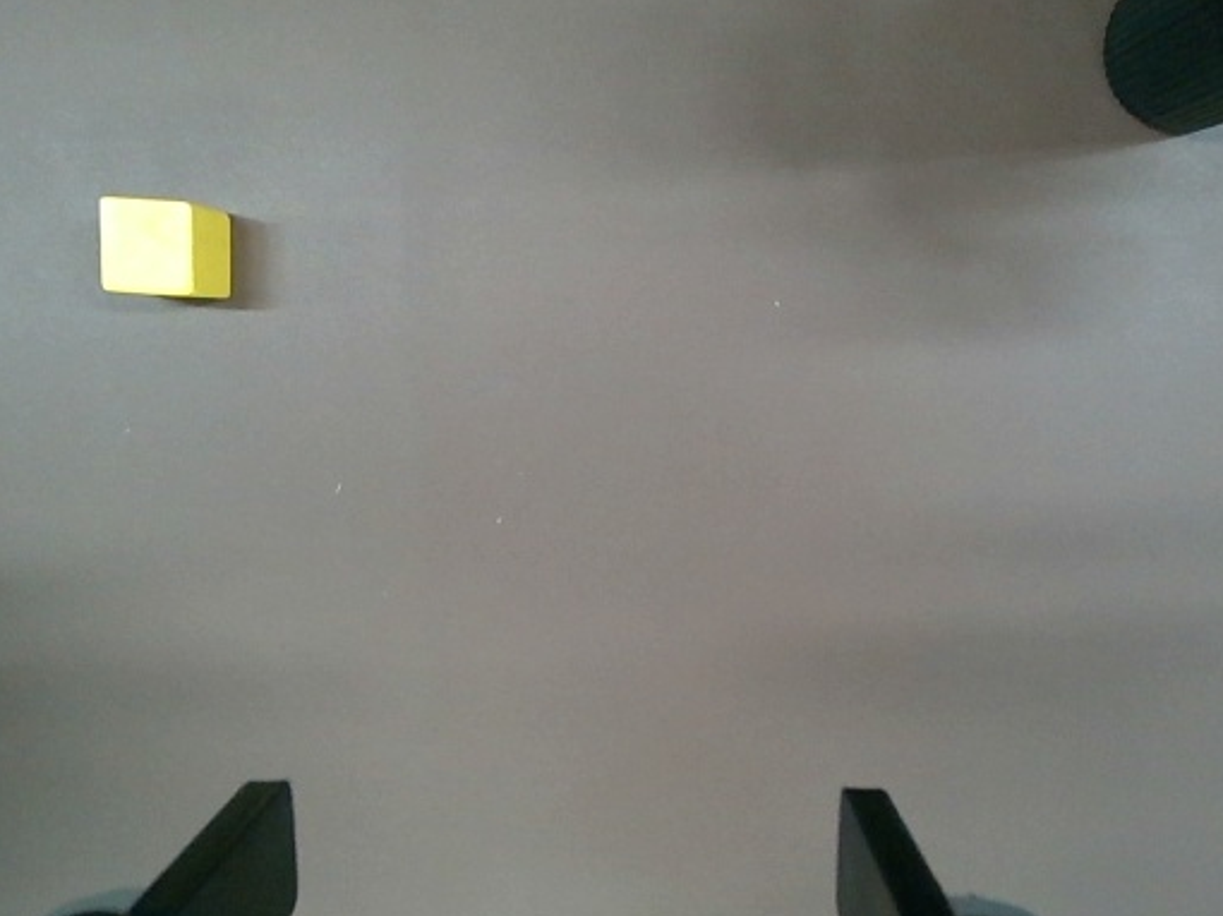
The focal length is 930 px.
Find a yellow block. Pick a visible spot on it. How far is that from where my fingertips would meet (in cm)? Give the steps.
Where the fingertips would meet: at (575, 811), depth ≈ 16.4 cm
Yellow block: at (159, 243), depth ≈ 48.5 cm
Forward = object depth − fingertip depth = 48.5 − 16.4 = 32.1 cm
Right of the fingertips ≈ -24.0 cm
Down from the fingertips ≈ -18.1 cm
Total distance = √(forward² + right² + down²) = √(32.1² + (-24.0)² + (-18.1)²) = 44.0 cm
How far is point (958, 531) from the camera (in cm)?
55.1
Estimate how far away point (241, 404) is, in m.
0.547
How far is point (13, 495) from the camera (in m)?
0.557
